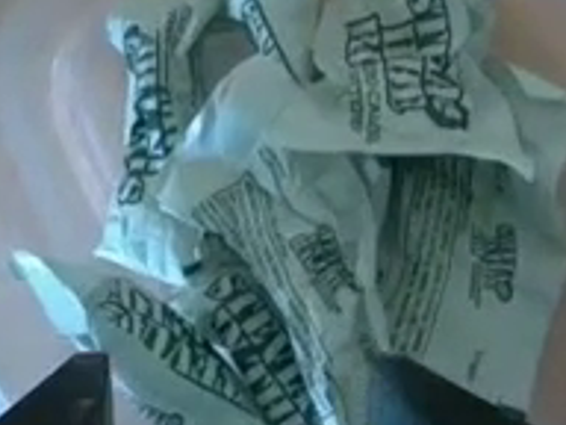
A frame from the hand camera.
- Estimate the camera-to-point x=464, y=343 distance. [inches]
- About 5.6 in.
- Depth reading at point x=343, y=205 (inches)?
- About 5.2 in.
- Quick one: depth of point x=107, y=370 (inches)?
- About 4.0 in.
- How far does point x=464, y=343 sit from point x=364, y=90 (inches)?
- About 1.5 in.
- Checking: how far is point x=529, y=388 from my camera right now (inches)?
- About 5.7 in.
